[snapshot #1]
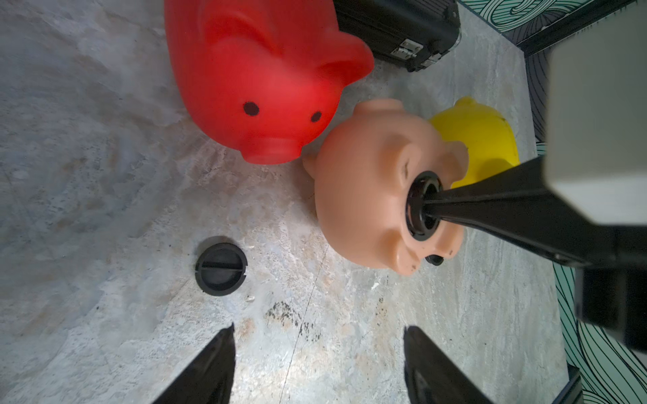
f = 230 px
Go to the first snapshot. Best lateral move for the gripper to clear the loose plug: right.
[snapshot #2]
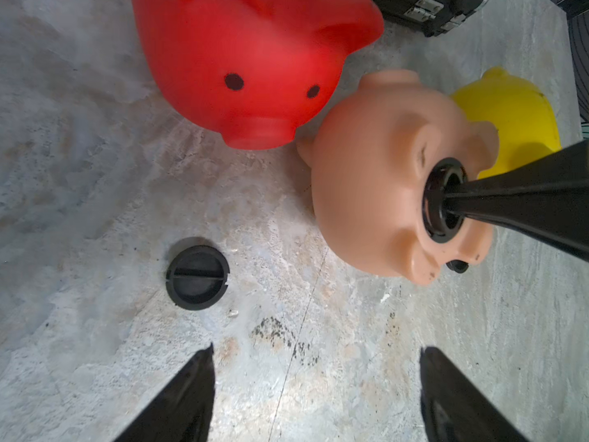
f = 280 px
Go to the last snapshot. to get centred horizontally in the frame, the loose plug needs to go right.
